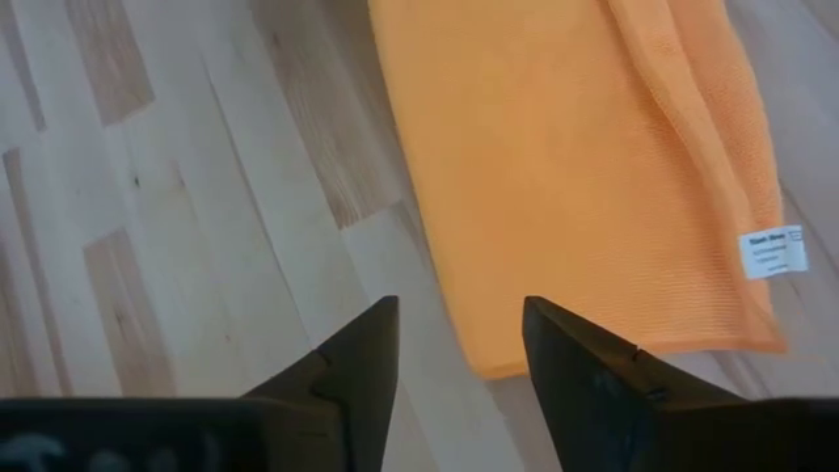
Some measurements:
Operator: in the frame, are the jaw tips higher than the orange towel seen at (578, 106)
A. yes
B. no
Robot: B. no
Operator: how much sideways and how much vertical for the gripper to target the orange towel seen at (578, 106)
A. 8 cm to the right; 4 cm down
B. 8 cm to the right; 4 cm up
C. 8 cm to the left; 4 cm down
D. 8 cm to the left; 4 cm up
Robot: B. 8 cm to the right; 4 cm up
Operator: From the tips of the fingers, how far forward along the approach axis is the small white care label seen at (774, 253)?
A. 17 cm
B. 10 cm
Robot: B. 10 cm
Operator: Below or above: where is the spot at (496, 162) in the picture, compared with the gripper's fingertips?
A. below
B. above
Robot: B. above
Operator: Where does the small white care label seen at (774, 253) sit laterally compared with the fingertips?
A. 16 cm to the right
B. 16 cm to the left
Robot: A. 16 cm to the right
